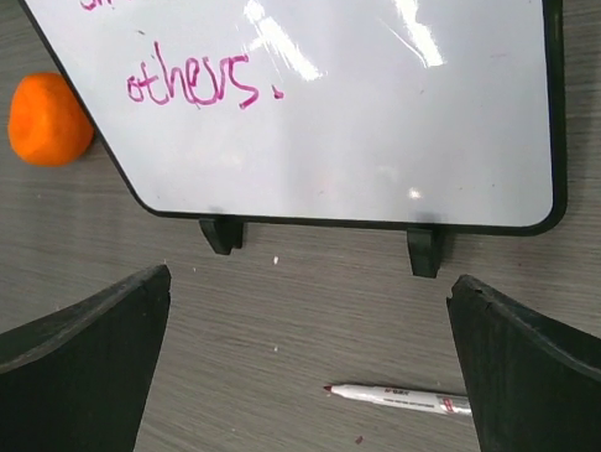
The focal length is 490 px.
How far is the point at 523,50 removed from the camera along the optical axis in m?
0.178

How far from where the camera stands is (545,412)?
0.283 feet

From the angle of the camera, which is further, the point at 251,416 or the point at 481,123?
the point at 251,416

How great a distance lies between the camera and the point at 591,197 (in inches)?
9.13

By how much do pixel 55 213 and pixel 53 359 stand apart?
45.9cm

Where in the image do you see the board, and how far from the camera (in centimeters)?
(413, 113), 21.7 centimeters

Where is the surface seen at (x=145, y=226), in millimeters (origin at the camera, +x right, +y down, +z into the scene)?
(-133, 0, 418)

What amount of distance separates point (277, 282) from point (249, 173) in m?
0.086

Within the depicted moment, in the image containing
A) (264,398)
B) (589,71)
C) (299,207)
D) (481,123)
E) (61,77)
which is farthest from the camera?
(61,77)

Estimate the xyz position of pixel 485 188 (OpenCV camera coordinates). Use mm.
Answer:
(86, -17, 223)

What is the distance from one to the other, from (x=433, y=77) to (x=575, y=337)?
139 millimetres

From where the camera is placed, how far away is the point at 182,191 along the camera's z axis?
1.119 ft

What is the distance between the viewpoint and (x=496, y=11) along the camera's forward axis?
0.175 metres

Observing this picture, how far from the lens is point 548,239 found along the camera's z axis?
9.56 inches

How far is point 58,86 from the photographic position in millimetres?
414

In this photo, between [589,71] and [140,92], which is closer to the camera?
[589,71]

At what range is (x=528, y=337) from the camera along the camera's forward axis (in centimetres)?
9.3

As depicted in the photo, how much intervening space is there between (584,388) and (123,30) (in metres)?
0.281
